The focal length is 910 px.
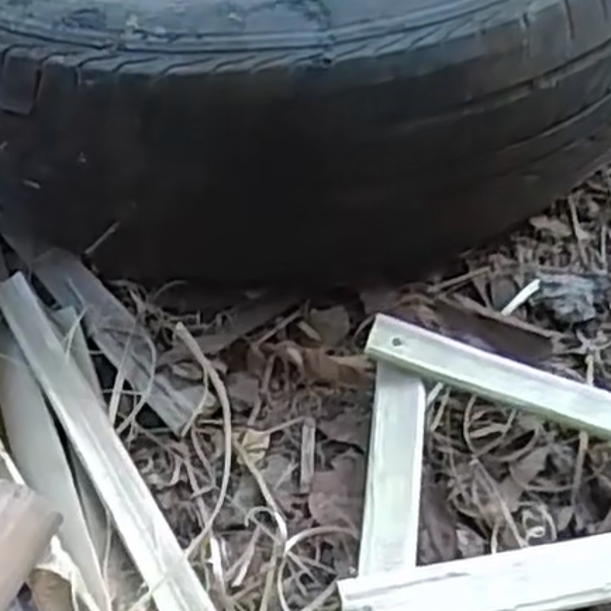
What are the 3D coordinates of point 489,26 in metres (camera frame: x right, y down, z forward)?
(0.101, -0.155, 0.509)

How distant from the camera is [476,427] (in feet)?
1.800

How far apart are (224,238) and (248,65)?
0.412 feet

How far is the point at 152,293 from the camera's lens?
24.96 inches

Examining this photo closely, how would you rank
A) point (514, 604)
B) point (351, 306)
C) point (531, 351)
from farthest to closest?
point (351, 306), point (531, 351), point (514, 604)

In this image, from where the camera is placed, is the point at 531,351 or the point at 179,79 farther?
the point at 531,351

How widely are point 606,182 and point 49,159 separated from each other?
0.388 metres

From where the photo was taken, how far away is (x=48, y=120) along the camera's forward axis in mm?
524

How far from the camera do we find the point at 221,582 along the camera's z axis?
49.3 cm

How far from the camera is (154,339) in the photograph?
0.602 m

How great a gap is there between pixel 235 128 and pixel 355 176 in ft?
0.254

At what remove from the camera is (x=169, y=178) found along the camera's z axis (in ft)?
1.757

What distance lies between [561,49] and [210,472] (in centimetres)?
31.6

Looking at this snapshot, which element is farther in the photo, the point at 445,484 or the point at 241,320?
the point at 241,320

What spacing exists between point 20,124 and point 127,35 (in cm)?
9.1

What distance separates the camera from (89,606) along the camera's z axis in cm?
44.9

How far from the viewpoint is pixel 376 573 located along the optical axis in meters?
0.455

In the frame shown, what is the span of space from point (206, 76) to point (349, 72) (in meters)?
0.078

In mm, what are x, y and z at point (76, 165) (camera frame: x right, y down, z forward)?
(-139, -85, 537)

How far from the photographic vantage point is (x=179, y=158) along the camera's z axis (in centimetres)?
52.4

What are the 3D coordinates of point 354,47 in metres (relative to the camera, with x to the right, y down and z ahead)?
(0.026, -0.140, 0.491)

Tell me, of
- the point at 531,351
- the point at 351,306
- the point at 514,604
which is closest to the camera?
the point at 514,604

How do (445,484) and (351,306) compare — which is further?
(351,306)
